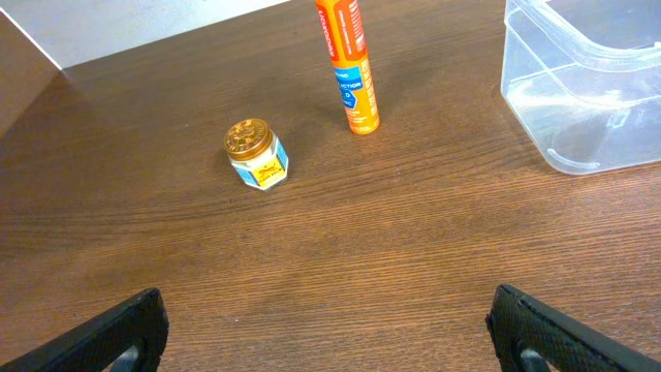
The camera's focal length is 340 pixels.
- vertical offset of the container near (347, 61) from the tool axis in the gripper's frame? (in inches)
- It's 1.8 inches up in the gripper's frame.
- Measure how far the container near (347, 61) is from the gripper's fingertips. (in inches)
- 7.9 inches away.
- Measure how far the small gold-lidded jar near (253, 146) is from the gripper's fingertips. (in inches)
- 7.4 inches away.
